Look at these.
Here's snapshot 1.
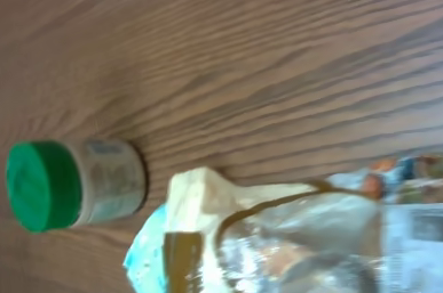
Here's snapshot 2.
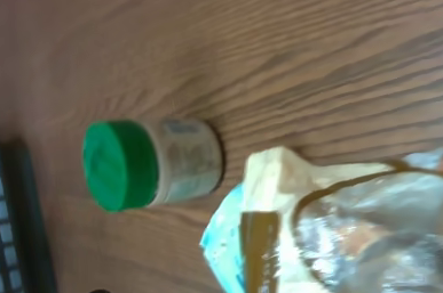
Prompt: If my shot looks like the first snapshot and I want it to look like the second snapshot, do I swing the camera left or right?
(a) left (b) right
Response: a

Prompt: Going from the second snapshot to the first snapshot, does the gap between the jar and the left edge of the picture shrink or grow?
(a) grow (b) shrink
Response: b

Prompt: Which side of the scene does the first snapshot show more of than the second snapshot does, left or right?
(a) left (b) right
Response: b

